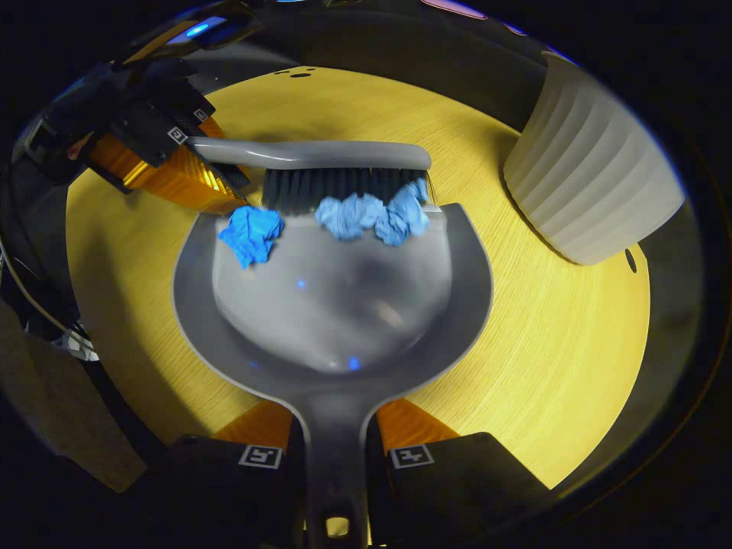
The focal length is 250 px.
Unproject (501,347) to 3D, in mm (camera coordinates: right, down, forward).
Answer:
(121, 70, 181)

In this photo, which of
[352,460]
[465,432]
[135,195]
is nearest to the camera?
[352,460]

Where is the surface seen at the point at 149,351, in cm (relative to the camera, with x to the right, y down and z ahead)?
(-19.3, 8.0, 14.5)

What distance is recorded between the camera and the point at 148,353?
14.4cm

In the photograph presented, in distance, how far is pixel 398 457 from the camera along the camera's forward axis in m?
0.063

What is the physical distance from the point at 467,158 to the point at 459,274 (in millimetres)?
220

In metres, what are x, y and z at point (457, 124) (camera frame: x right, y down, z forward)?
(0.170, -0.293, 0.328)

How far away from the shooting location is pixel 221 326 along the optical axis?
14.2cm

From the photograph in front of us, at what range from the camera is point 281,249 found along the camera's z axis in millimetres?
177

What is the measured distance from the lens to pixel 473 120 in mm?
350

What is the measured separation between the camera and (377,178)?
18.1 cm

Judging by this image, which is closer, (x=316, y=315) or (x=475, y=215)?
(x=316, y=315)

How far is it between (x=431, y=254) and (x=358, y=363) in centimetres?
10.8

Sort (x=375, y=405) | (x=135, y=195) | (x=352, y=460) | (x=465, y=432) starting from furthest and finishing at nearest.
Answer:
(x=135, y=195) > (x=465, y=432) > (x=375, y=405) > (x=352, y=460)

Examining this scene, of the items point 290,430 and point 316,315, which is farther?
point 316,315

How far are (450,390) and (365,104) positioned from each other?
469mm

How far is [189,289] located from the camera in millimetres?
133

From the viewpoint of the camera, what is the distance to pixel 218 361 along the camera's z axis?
113 millimetres

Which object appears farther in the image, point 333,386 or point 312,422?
point 333,386

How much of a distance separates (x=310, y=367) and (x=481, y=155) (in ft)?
1.207

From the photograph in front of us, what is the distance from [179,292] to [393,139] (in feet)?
1.022

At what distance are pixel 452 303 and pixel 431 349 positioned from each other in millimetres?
43

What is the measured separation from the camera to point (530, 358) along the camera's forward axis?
7.06 inches
